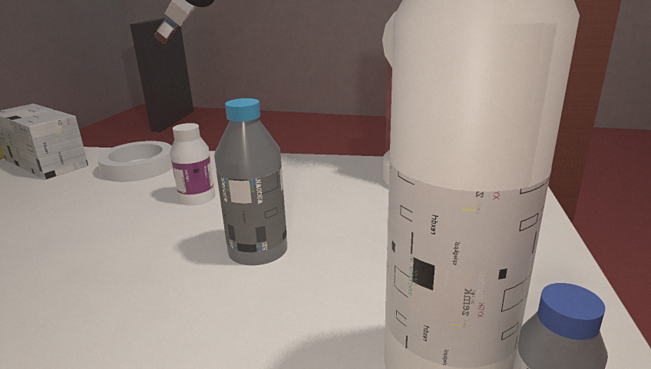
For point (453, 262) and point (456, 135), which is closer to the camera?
point (456, 135)

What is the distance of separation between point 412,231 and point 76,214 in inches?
18.18

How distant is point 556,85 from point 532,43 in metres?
0.028

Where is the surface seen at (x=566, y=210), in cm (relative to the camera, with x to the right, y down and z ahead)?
(86.0, 9.2, 164.1)

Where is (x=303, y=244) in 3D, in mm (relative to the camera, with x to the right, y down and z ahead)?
(-23, 63, 476)

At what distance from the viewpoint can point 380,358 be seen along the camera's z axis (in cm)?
33.2

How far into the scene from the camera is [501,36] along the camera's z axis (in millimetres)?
194

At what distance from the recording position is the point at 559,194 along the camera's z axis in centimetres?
162.2

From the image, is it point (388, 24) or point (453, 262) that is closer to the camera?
point (453, 262)

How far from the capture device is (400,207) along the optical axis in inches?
10.10

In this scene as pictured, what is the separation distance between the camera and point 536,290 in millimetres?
396

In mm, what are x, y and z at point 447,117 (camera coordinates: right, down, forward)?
(57, -31, 215)

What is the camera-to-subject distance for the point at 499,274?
245 millimetres

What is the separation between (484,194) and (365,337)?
17.7 cm

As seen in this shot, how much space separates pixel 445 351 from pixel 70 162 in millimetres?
620

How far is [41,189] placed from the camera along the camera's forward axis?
627 millimetres

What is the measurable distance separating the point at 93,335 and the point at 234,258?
13.7 cm

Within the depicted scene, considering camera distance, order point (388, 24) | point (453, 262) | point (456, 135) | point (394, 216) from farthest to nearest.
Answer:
point (388, 24) > point (394, 216) > point (453, 262) > point (456, 135)

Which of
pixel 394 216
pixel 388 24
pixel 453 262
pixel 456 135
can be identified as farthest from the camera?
pixel 388 24

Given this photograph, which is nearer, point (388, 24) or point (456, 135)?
point (456, 135)

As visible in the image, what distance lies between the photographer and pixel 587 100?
1.477 meters

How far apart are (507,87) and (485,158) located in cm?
3.4

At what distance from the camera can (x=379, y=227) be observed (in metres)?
0.503
